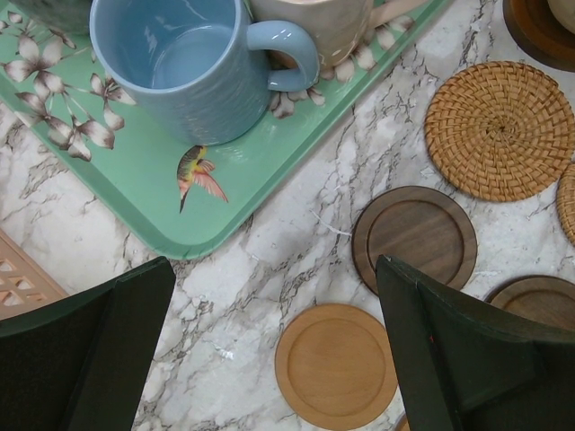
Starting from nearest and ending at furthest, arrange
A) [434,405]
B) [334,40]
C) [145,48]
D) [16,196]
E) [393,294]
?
[434,405], [393,294], [334,40], [145,48], [16,196]

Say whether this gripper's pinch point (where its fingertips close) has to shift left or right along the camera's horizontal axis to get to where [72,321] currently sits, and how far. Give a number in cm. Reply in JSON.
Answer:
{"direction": "left", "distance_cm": 4.3}

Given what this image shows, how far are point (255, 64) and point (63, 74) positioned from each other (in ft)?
0.61

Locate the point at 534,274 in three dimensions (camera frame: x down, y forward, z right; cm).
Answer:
(3.9, 25.2, 17.6)

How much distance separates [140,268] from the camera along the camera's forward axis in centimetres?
12.5

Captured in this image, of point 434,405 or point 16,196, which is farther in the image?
point 16,196

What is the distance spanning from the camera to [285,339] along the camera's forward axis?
260 mm

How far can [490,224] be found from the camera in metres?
0.26

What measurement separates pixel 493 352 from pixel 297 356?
0.21 meters

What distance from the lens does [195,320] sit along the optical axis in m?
0.27

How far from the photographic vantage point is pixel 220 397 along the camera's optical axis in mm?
267

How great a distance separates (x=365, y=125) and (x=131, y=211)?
196mm

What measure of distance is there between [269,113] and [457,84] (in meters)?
0.15

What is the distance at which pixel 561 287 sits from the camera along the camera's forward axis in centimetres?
24.6

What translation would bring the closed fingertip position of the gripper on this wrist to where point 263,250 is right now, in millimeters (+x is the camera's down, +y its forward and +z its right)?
(5, 124, -14)

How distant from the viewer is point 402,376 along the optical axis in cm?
11.8

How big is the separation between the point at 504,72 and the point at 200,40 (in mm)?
235

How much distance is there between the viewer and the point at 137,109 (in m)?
0.29

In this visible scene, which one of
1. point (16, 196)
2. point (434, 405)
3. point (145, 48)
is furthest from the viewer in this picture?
point (16, 196)

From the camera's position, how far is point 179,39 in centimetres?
27.6

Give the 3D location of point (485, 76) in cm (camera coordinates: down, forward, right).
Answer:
(-10.9, 26.4, 14.7)

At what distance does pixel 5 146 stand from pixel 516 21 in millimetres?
429

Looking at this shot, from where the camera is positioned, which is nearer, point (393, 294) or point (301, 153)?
point (393, 294)

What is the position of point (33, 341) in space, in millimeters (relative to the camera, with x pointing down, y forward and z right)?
(24, 68, -50)

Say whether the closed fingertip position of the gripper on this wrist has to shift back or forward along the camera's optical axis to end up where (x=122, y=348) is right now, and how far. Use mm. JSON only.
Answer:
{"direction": "back", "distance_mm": 45}

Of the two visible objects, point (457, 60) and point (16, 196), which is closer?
point (457, 60)

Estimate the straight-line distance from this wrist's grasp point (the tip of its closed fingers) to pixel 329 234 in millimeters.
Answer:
126
